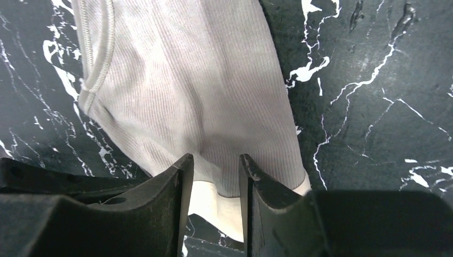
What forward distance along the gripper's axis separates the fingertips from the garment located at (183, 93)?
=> approximately 3.8 centimeters
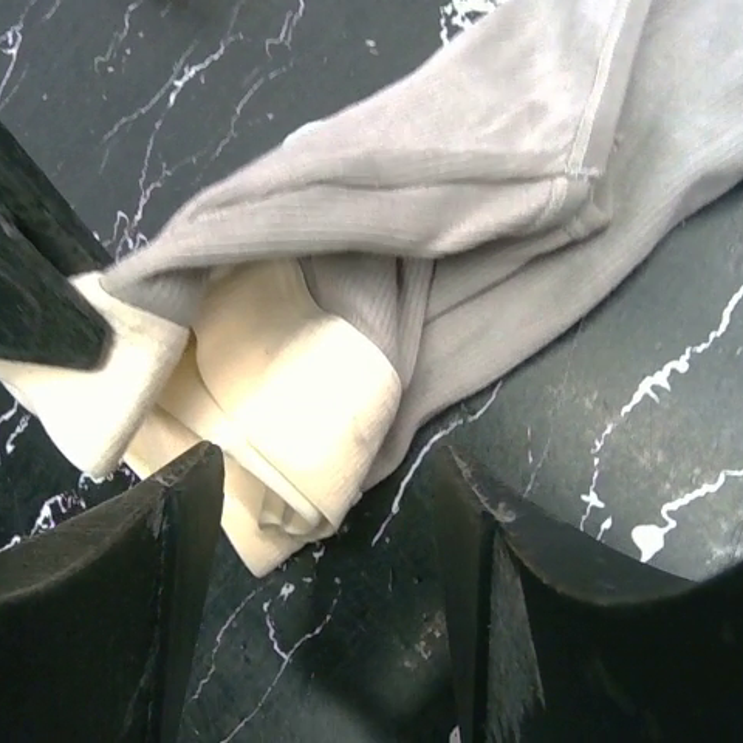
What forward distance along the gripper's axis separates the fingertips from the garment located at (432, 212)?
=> approximately 3.5 centimeters
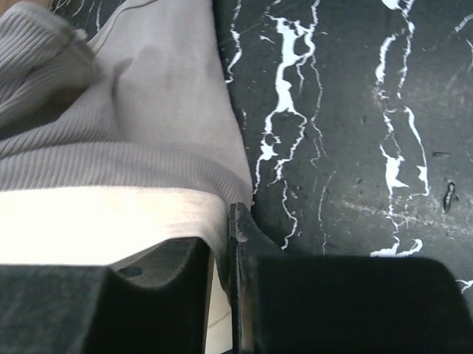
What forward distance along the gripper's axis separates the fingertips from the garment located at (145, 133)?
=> approximately 6.6 centimeters
